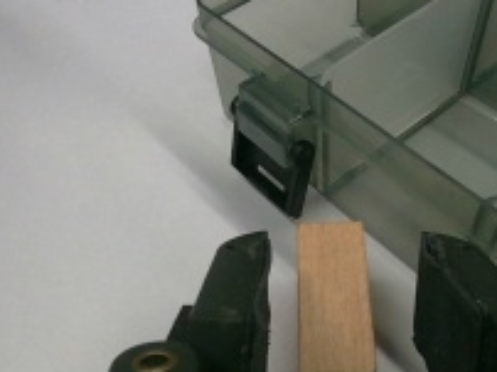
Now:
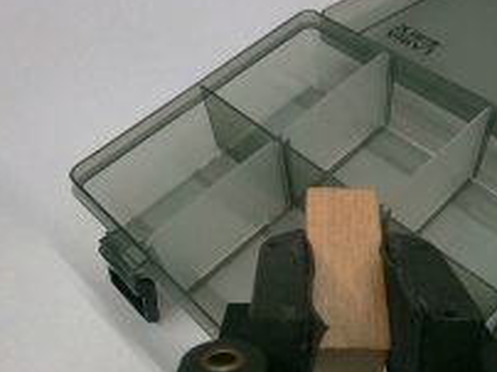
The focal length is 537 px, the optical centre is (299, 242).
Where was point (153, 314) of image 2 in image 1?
[298, 201]
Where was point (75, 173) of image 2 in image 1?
[205, 0]
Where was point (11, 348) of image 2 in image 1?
[89, 243]
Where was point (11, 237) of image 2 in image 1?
[86, 114]
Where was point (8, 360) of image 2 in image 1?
[86, 259]
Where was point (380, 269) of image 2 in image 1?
on the gripper
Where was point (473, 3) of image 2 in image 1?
out of view
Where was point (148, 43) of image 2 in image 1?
out of view
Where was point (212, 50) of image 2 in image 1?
out of view
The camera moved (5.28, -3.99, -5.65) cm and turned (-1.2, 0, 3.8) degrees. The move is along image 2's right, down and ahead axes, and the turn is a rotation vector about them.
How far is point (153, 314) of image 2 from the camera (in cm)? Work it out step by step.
Match in image 1: (298, 201)
Lens distortion: small
Corrected for the turn = (298, 201) rotated by (1.2, 0, -3.8) degrees = (295, 190)
Disparity in x = 295 - 153 = 142 px
Pixels from centre = 295 - 299 = -4 px
Depth = (focal length × move right - pixels from centre × move ahead) / disparity = (537 × 5.28 - (-4) × (-5.65)) / 142 = (2835.36 - 22.6) / 142 = 2812.76 / 142 = 19.8 cm
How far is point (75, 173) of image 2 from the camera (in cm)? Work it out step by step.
Match in image 1: (205, 0)
Lens distortion: small
Corrected for the turn = (205, 0) rotated by (1.2, 0, -3.8) degrees = (188, -7)
Disparity in y = -7 - 173 = -180 px
Pixels from centre = -7 - 242 = -249 px
Depth = (focal length × move down - pixels from centre × move ahead) / disparity = (537 × (-3.99) - (-249) × (-5.65)) / (-180) = (-2142.63 - 1406.85) / (-180) = -3549.48 / (-180) = 19.7 cm
